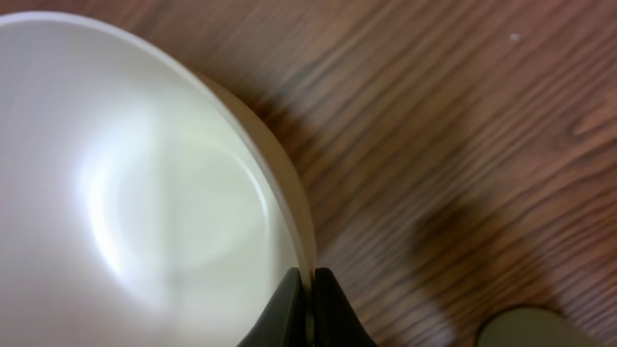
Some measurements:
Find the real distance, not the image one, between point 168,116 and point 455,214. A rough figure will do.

around 16 centimetres

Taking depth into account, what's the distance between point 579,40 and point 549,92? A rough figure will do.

around 3 centimetres

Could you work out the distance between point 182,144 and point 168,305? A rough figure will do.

around 9 centimetres

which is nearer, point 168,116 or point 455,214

point 168,116

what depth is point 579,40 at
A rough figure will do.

around 15 centimetres

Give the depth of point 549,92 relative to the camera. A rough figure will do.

around 16 centimetres

